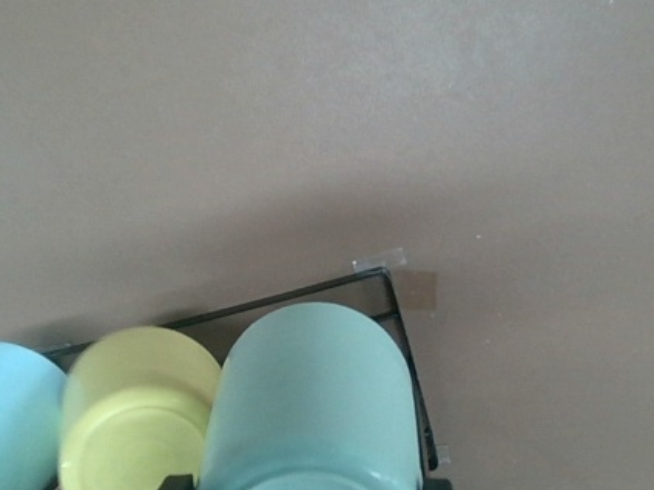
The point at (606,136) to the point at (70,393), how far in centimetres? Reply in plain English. approx 29.6 cm
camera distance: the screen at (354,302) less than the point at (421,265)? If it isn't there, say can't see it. can't see it
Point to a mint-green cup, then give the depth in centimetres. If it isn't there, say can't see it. (304,481), 13.1 cm
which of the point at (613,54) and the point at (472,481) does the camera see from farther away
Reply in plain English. The point at (472,481) lies farther out.
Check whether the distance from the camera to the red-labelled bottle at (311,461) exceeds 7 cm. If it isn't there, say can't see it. can't see it
